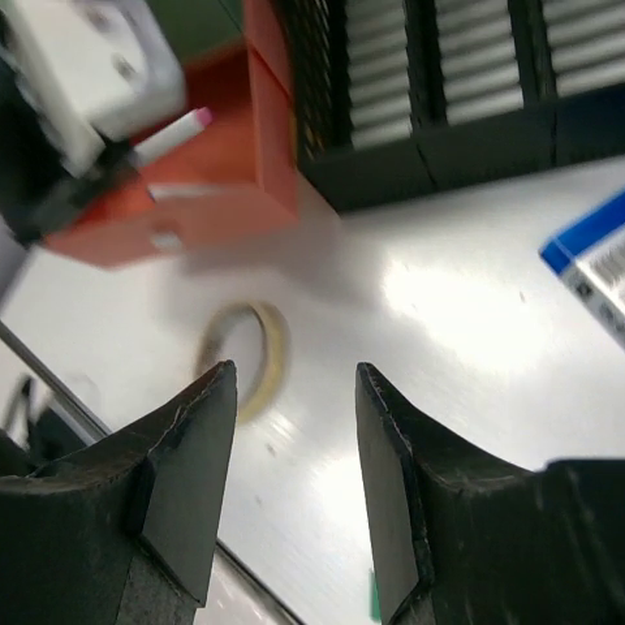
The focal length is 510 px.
Prompt: In a left-right flipped copy of this image, is the marker located at (177, 133) to the left or right of the gripper?
Response: Right.

Prompt: Does the marker located at (177, 133) lie within pixel columns width / 2 to width?
Response: No.

